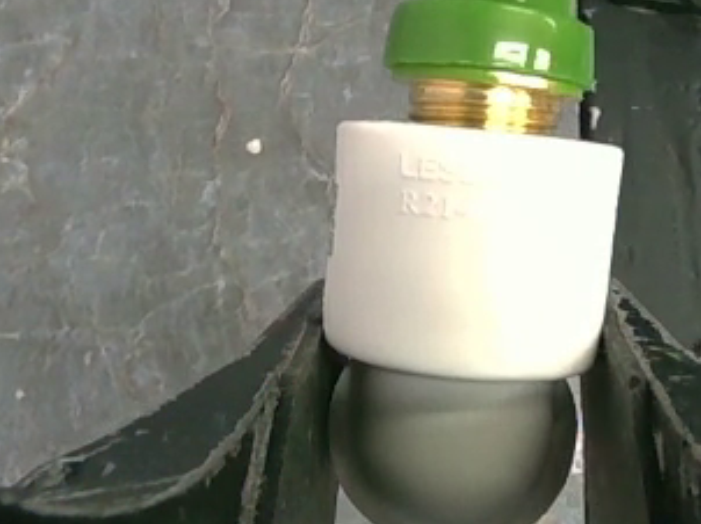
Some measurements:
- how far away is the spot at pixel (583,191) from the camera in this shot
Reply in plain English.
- Estimated at 112 millimetres.
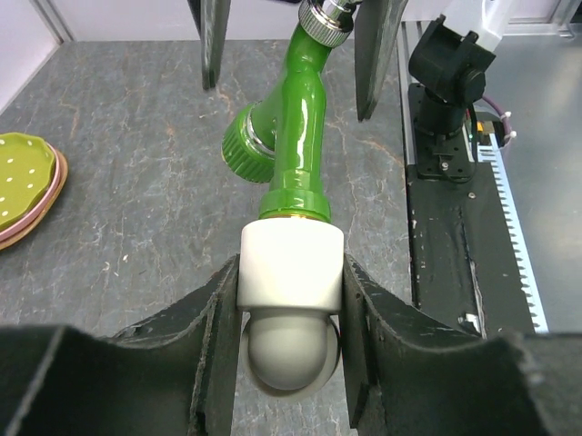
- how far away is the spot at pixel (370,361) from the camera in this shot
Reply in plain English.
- Estimated at 95 millimetres.
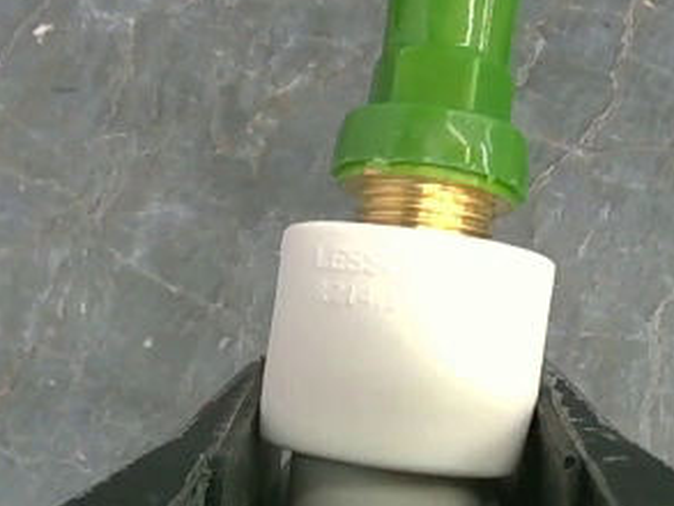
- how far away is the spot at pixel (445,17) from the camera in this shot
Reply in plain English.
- Estimated at 121 millimetres.
